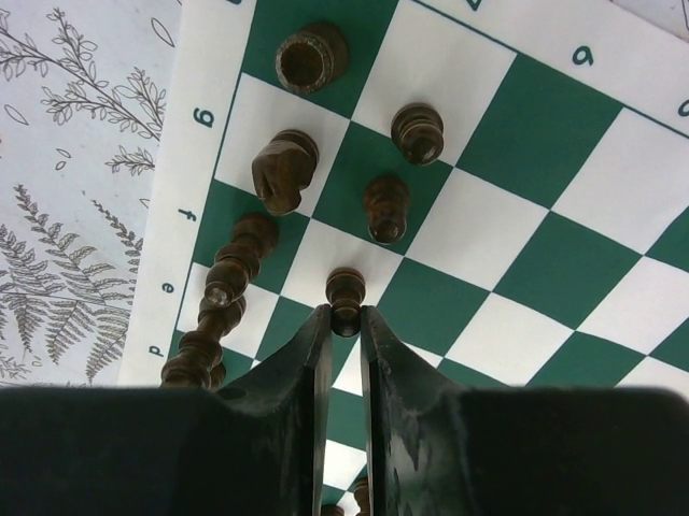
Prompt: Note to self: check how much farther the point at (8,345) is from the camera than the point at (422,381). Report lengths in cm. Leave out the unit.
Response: 11.7

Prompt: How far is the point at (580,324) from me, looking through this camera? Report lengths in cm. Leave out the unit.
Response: 16.5

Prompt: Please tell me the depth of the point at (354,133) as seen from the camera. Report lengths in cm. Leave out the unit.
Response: 13.5

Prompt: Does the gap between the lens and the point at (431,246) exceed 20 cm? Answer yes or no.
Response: no

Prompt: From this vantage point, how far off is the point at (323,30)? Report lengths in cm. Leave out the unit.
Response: 11.5

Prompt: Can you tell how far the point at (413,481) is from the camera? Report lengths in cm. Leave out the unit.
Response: 5.3

